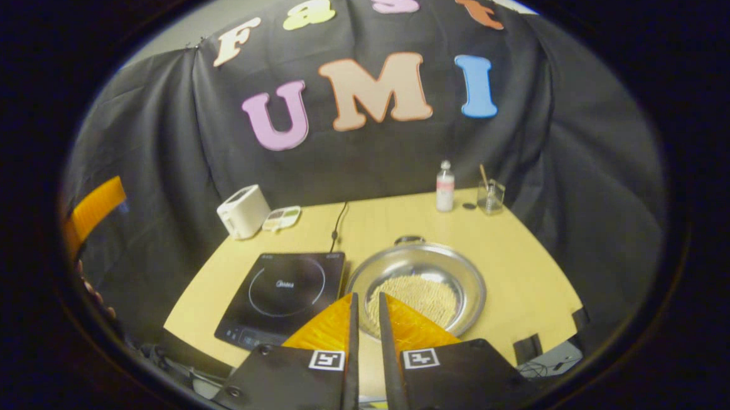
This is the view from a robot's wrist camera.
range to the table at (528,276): 0.348m
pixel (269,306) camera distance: 0.327m
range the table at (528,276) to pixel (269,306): 0.602m
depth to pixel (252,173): 0.793m
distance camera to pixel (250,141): 0.721m
